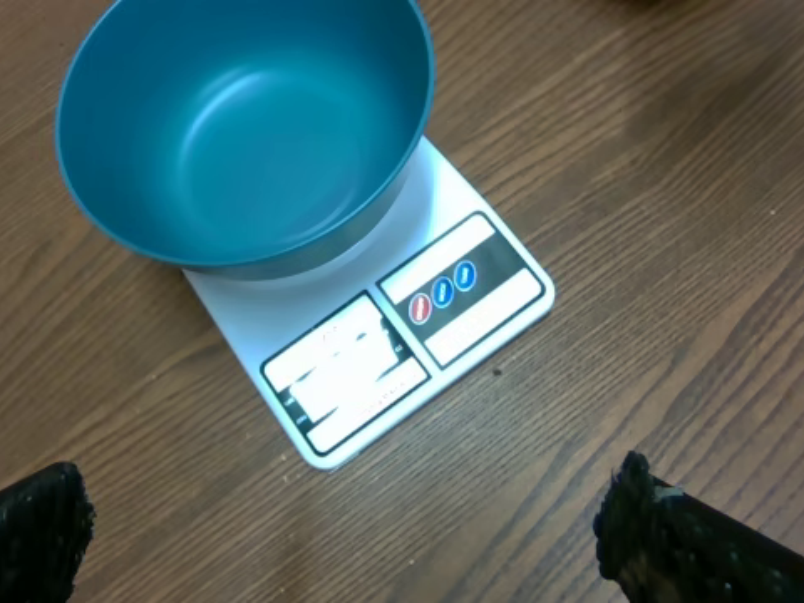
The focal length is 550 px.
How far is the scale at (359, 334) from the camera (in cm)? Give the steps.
True size ≈ 15.2 cm
Edges: (250, 378), (496, 216)
Size in pixels = √((496 - 250)² + (378 - 216)²) = 295 px
Distance from the camera = focal length × true size / size in pixels = 550 × 15.2 / 295 = 28.3 cm
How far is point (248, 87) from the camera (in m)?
0.305
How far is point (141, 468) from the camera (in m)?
0.288
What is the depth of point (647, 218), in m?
0.293
